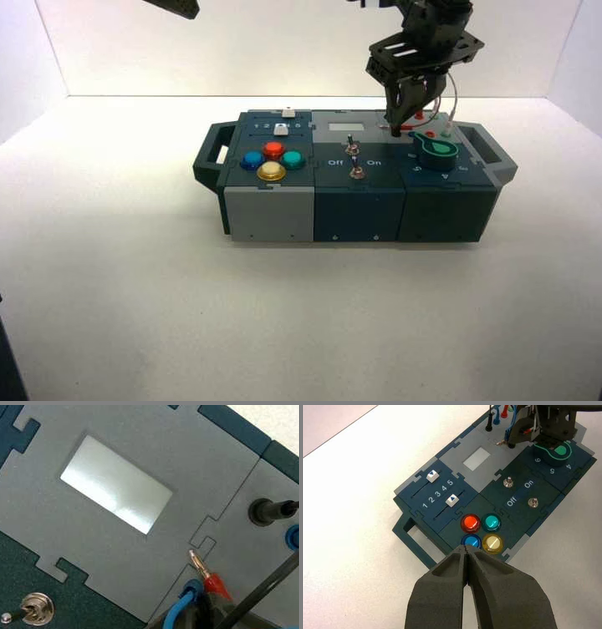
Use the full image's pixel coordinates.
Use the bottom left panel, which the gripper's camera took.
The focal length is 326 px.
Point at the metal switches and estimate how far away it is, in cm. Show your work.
Location: (38, 609)
Endpoints: (27, 624), (30, 593)
Apparent size = sqrt((30 - 27)^2 + (624 - 593)^2) = 31 px
Real size ≈ 1.5 cm
Distance from the camera = focal length * real size / apparent size = 326 * 1.5 / 31 = 15.8 cm
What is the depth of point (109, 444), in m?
0.153
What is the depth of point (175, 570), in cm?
16.1
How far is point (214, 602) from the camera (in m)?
0.124
